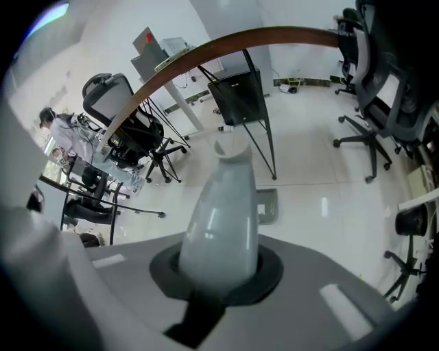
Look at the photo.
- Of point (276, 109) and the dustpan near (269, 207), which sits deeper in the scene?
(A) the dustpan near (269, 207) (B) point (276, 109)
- (B)
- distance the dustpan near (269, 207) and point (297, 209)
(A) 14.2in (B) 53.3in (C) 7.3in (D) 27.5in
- (C)
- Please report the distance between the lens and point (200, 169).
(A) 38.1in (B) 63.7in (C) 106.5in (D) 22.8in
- (A)
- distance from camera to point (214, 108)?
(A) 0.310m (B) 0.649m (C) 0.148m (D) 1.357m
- (D)
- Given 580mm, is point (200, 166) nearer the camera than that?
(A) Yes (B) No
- (B)
